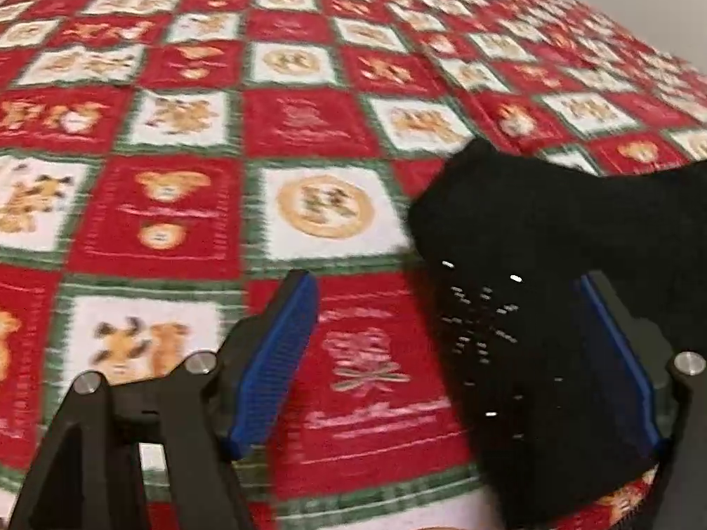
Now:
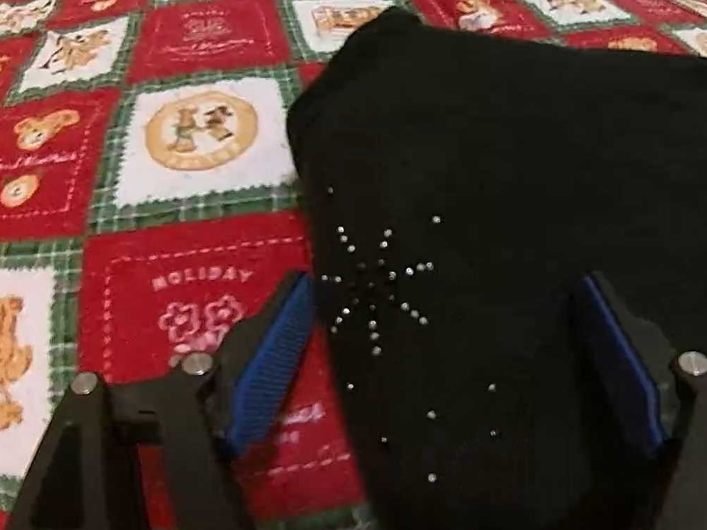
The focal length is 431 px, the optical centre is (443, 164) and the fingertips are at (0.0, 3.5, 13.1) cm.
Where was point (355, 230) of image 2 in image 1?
[466, 289]
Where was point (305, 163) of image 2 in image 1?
[424, 244]
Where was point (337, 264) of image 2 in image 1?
[454, 309]
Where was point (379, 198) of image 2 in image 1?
[483, 270]
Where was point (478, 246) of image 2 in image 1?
[552, 299]
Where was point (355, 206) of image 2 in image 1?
[465, 274]
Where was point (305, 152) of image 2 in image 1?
[424, 238]
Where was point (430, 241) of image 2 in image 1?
[519, 295]
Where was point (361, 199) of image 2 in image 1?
[470, 270]
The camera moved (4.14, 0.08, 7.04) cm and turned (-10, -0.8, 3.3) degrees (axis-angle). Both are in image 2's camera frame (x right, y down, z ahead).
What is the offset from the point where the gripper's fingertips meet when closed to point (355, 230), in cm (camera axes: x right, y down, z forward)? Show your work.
Match in image 1: (466, 289)
Lens distortion: small
With the camera's turn undone = (466, 289) rotated by (10, 0.8, -3.3) degrees = (476, 209)
Disparity in x = 476 - 355 = 121 px
Pixels from centre = 476 - 443 = 33 px
Depth = (focal length * move right - pixels from centre * move ahead) / disparity = (431 * 4.14 - 33 * 7.04) / 121 = (1784.34 - 232.32) / 121 = 1552.02 / 121 = 12.8 cm
Right of the camera = (x - centre x) * depth / focal length = (355 - 443) * 12.8 / 431 = -2.6 cm
Down from the camera = (y - centre y) * depth / focal length = (230 - 164) * 12.8 / 431 = 2.0 cm
From the fingertips = (right, down, depth) - fingertips = (-2.6, 2.0, 12.8) - (0.0, 3.5, 13.1) = (-2.6, -1.5, -0.3) cm
Between the fingers? maybe
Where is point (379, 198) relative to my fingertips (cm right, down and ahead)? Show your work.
Match in image 1: (483, 270)
Lens distortion: small
With the camera's turn undone = (483, 270) rotated by (10, 0.8, -3.3) degrees = (492, 190)
Disparity in x = 492 - 379 = 113 px
Pixels from centre = 492 - 443 = 49 px
Depth = (focal length * move right - pixels from centre * move ahead) / disparity = (431 * 4.14 - 49 * 7.04) / 113 = (1784.34 - 344.96) / 113 = 1439.38 / 113 = 12.7 cm
Right of the camera = (x - centre x) * depth / focal length = (379 - 443) * 12.7 / 431 = -1.9 cm
Down from the camera = (y - centre y) * depth / focal length = (198 - 164) * 12.7 / 431 = 1.0 cm
From the fingertips = (right, down, depth) - fingertips = (-1.9, 1.0, 12.7) - (0.0, 3.5, 13.1) = (-1.9, -2.5, -0.4) cm
Between the fingers? no
